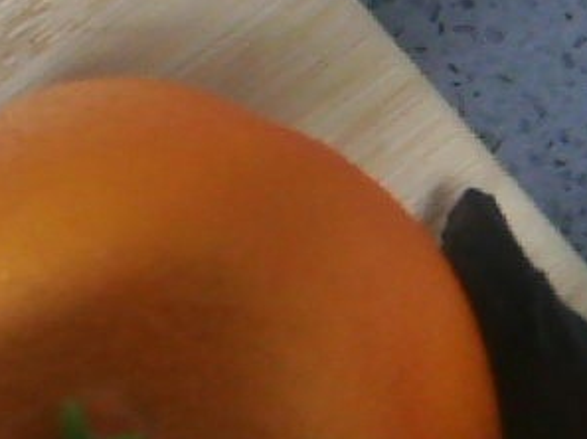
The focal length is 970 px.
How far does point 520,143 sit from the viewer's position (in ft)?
0.525

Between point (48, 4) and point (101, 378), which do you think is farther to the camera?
point (48, 4)

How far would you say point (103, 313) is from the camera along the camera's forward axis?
0.266ft

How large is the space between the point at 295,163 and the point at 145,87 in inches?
0.76

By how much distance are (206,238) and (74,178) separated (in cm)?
1.3

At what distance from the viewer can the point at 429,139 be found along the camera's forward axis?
0.476 feet

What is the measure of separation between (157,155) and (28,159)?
12 millimetres

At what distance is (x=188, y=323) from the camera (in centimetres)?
8.2

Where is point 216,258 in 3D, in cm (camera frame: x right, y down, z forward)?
(-0.7, 0.3, 8.4)

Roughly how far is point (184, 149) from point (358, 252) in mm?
18

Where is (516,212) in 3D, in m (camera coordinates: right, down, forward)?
(0.031, -0.001, 0.144)

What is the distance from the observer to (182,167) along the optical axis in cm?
8.8

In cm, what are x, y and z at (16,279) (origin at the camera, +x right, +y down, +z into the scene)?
(-2.3, 0.5, 8.1)

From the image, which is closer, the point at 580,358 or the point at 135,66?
the point at 580,358

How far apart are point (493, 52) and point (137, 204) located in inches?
3.66

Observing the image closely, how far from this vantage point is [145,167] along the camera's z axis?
0.286 ft

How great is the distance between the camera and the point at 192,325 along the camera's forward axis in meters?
0.082

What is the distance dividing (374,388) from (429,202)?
6.2cm

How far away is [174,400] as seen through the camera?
80mm

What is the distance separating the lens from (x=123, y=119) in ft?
0.303
